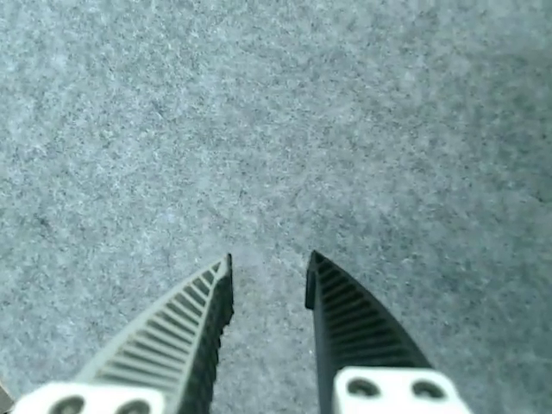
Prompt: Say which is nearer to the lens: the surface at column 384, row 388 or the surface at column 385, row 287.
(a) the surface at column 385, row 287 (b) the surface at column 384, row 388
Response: b

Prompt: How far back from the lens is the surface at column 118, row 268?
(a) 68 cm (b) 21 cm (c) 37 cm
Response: b

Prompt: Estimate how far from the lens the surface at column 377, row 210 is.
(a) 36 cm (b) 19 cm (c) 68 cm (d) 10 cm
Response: b

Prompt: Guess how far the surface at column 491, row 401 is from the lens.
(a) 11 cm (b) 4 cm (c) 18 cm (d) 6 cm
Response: c

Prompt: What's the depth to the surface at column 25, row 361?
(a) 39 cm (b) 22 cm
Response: b

